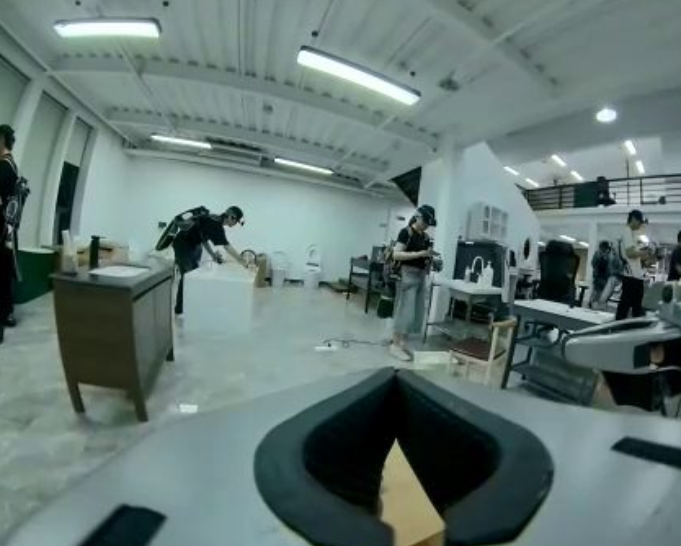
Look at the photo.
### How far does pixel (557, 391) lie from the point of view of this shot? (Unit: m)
1.40

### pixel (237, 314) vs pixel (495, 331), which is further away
pixel (237, 314)

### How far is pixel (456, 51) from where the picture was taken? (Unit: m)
1.51

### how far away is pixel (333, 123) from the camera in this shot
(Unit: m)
3.47

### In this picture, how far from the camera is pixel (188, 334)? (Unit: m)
2.41

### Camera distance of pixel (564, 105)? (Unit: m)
1.39

